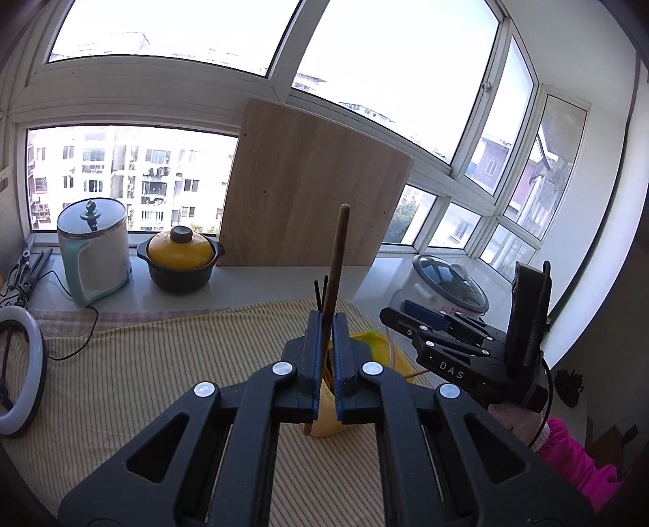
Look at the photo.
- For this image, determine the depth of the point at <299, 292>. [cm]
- approximately 63.4 cm
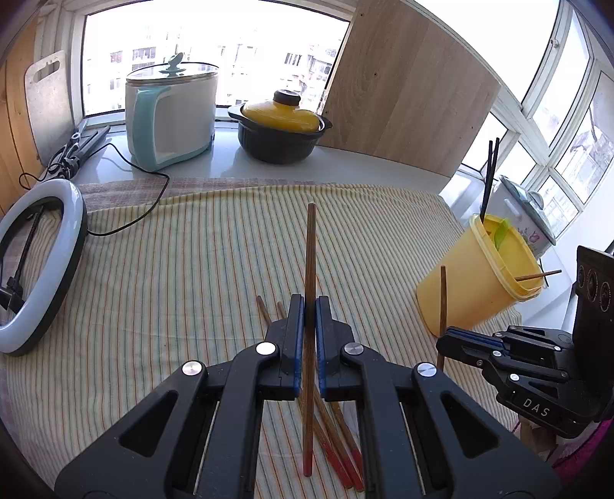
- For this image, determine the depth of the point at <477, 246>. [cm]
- approximately 20.0 cm
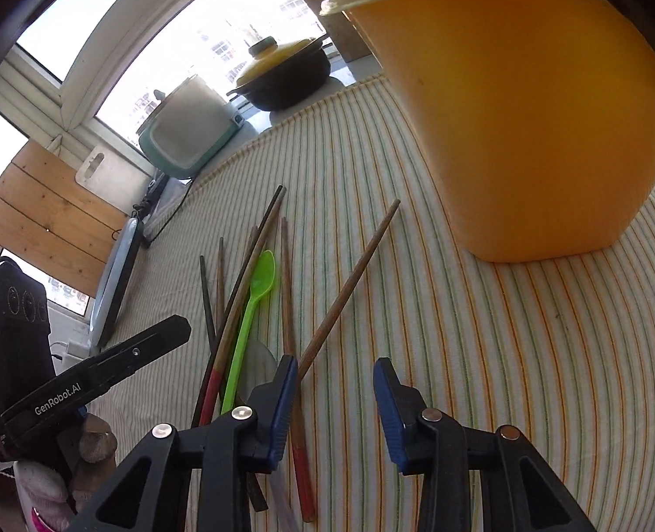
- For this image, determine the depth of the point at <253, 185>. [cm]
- approximately 28.8 cm
